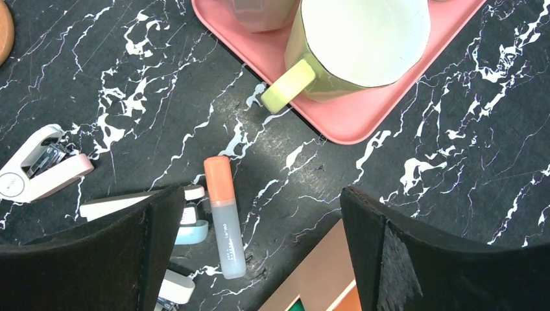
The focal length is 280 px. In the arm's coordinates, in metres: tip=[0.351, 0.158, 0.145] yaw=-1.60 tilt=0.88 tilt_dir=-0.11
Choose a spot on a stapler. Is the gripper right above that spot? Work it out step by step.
Stapler: at (41, 168)
Going straight down, the gripper lands at: (252, 176)
Offset right in the picture ≈ -0.182 m
Offset up in the picture ≈ 0.010 m
Picture right, in the arm's axes = (cos(yaw), sin(yaw)) = (cos(-1.60), sin(-1.60)) = (-0.029, -1.000)
Picture up, in the arm's axes = (-sin(yaw), cos(yaw)) = (1.000, -0.029)
Move = offset right × picture right + offset up × picture up = -0.182 × (-0.029, -1.000) + 0.010 × (1.000, -0.029) = (0.015, 0.182) m
Target = tip + move = (0.351, 0.158) + (0.015, 0.182) = (0.366, 0.340) m
Distance to move = √(0.015² + 0.182²) = 0.183 m
Lined up (within 0.02 m)? 0.183 ≥ 0.02, so no
